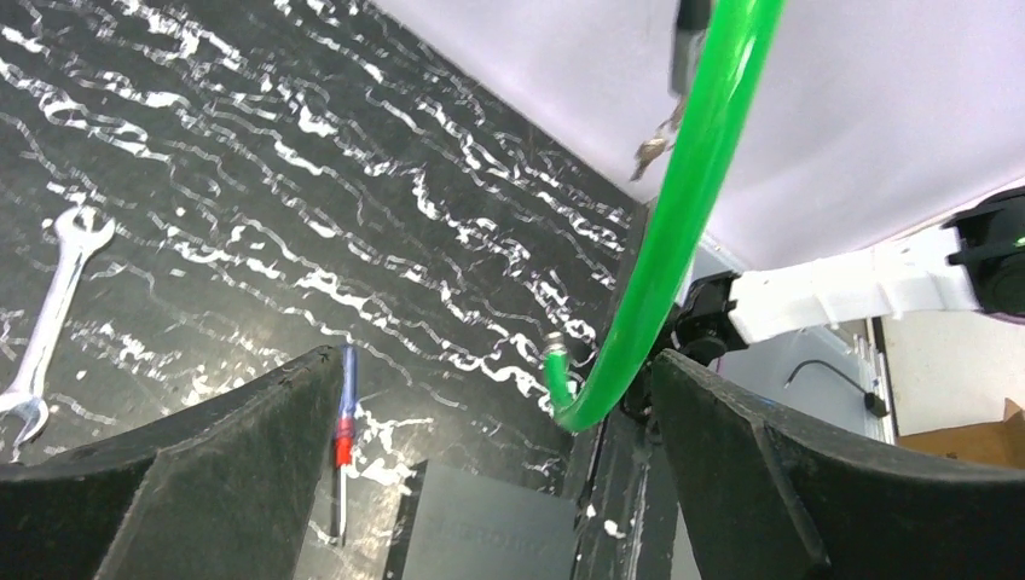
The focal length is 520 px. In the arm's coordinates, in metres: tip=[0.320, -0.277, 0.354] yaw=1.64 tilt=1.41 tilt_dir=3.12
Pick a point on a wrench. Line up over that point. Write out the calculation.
Wrench: pixel (80, 238)
Spot straight below the gripper: (281, 498)
Offset right in the image ≈ -0.186 m
Offset up in the image ≈ 0.176 m
Image right, in the arm's axes = (cos(yaw), sin(yaw)) = (cos(1.64), sin(1.64)) = (-0.069, 0.998)
Image up, in the arm's axes = (-sin(yaw), cos(yaw)) = (-0.998, -0.069)
Move = offset right * image right + offset up * image up = -0.186 * (-0.069, 0.998) + 0.176 * (-0.998, -0.069) = (-0.163, -0.198) m
New position = tip + move = (0.320, -0.277) + (-0.163, -0.198) = (0.157, -0.475) m
Length of the move = sqrt((-0.163)^2 + (-0.198)^2) = 0.256 m
Lined up already (within 0.02 m)? 0.256 >= 0.02, so no
